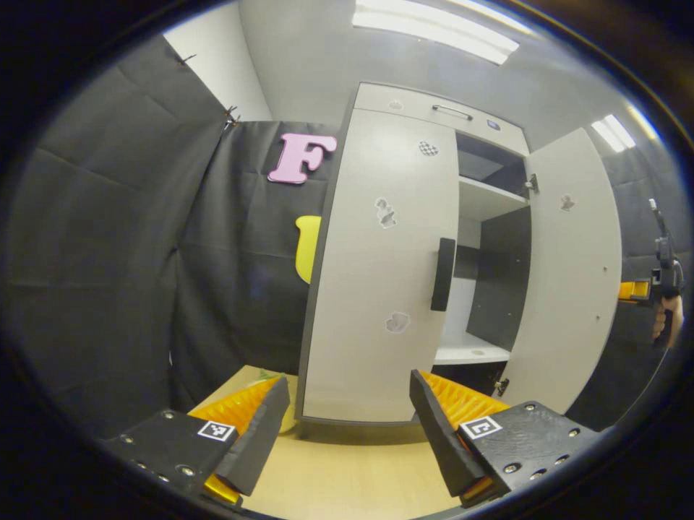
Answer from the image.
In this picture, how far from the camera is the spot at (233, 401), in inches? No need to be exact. 4
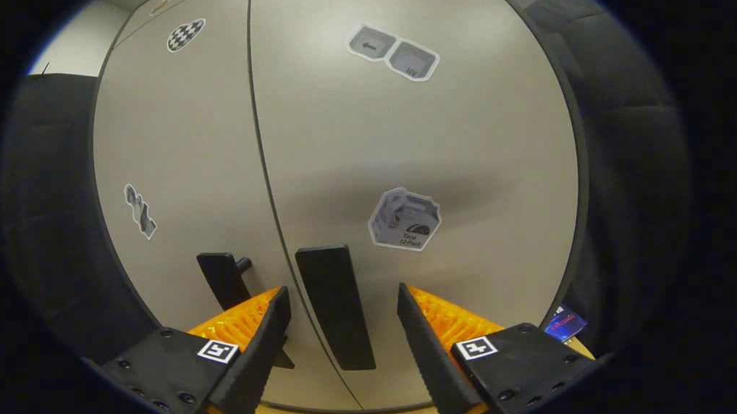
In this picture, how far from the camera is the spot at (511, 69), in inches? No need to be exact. 5
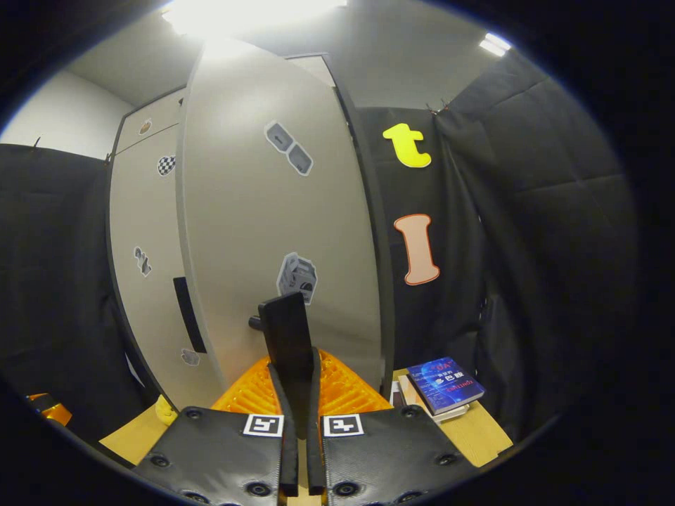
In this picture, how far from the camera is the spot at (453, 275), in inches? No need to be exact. 36
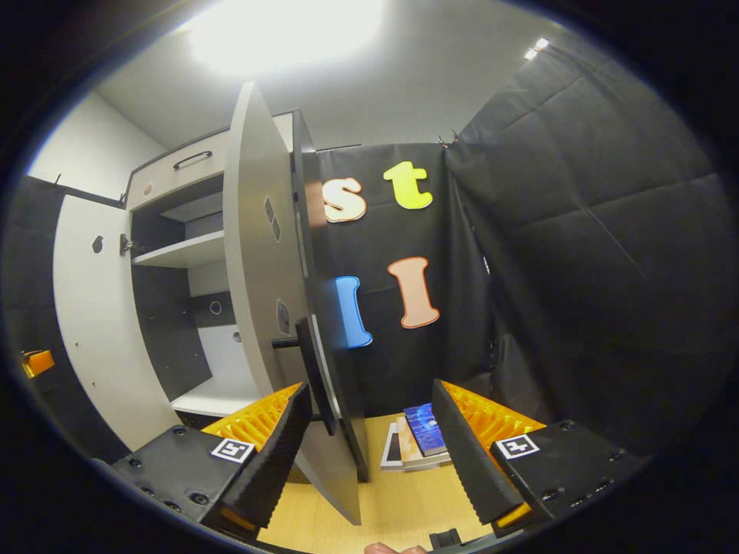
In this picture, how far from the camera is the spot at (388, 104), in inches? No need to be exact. 43
